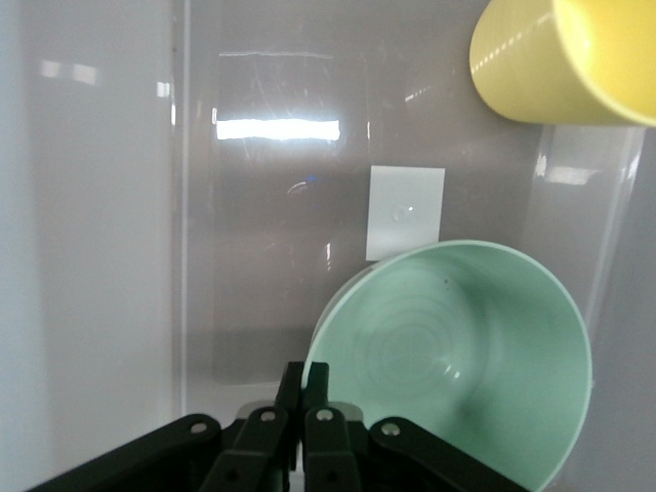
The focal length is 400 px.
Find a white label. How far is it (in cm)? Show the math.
Position in the image: (406, 211)
Opposite edges: (368, 212), (440, 216)
Span in the image = sqrt((440 - 368)**2 + (216 - 212)**2) = 72 px
Actual span ~ 3.5 cm
Depth = focal length * actual span / span in the image = 400 * 3.5 / 72 = 19.4 cm
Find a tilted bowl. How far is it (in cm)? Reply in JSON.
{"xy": [462, 358], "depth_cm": 19.7}
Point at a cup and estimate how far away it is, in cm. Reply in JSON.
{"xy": [560, 60], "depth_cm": 10.8}
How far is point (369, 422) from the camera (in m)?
0.197
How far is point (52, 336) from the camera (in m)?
0.194
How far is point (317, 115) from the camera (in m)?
0.183
